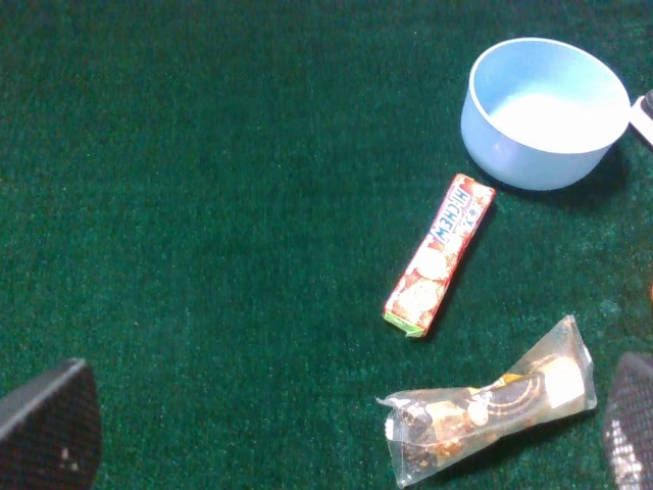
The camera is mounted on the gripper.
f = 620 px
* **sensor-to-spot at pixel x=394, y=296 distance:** 39.1 centimeters
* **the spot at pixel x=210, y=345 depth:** 38.2 centimeters
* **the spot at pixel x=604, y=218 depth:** 45.6 centimeters
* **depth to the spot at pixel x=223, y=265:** 41.2 centimeters
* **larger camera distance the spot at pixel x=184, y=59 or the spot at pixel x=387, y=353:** the spot at pixel x=184, y=59
